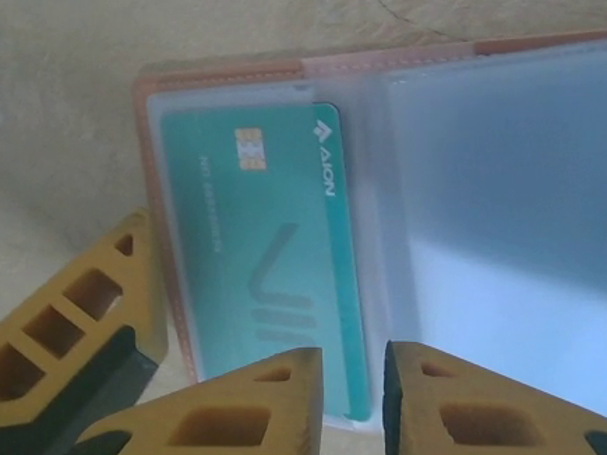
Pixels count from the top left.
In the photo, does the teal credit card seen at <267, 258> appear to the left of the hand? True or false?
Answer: True.
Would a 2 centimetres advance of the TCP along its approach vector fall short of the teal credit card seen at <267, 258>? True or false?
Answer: True.
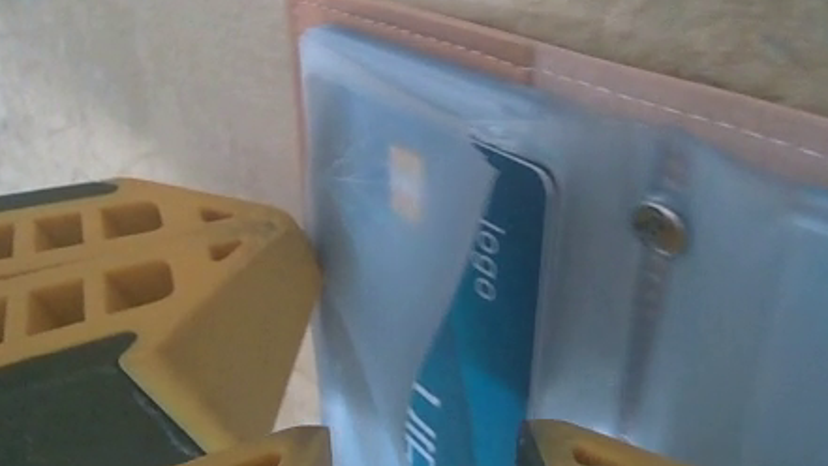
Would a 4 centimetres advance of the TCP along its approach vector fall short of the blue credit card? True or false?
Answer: False.
